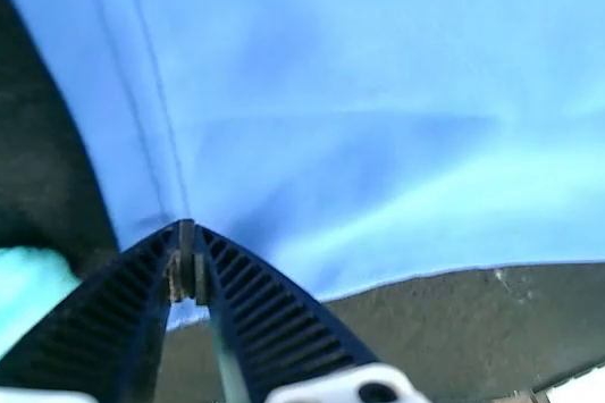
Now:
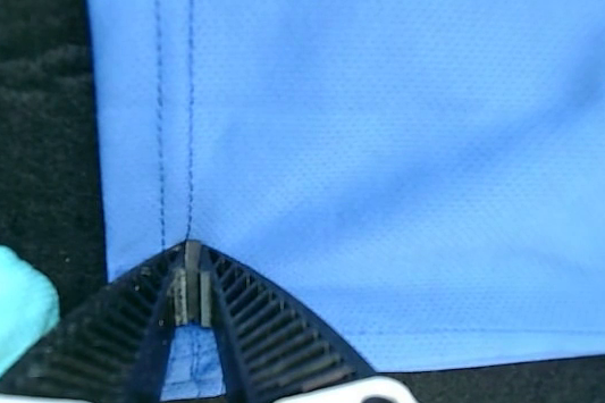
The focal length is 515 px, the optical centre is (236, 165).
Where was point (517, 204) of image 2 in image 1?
[431, 176]
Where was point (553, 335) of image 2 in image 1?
[460, 261]
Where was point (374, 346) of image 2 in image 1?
[313, 291]
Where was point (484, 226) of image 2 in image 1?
[402, 195]
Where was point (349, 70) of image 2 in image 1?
[272, 96]
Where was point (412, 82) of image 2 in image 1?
[333, 95]
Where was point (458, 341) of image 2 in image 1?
[380, 277]
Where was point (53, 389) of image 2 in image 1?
on the gripper
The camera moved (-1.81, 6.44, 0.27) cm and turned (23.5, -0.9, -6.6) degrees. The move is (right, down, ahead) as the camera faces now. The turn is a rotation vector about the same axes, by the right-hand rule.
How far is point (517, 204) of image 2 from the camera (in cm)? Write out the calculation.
Match in image 1: (431, 176)
Lens distortion: small
Without the rotation = (431, 176) rotated by (-23.5, 0.9, 6.6) degrees = (447, 430)
Parallax in y = 430 - 204 = 226 px
Pixels from centre = 430 - 165 = 265 px
Depth = (focal length · move down - pixels from centre · move ahead) / parallax = (515 · 6.44 - 265 · 0.27) / 226 = (3316.6 - 71.55) / 226 = 3245.05 / 226 = 14.4 cm
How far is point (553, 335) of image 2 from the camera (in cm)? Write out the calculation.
Match in image 1: (460, 261)
Lens distortion: small
Without the rotation = (460, 261) rotated by (-23.5, 0.9, 6.6) degrees = (487, 549)
Parallax in y = 549 - 335 = 214 px
Pixels from centre = 549 - 165 = 384 px
Depth = (focal length · move down - pixels from centre · move ahead) / parallax = (515 · 6.44 - 384 · 0.27) / 214 = (3316.6 - 103.68) / 214 = 3212.92 / 214 = 15.0 cm
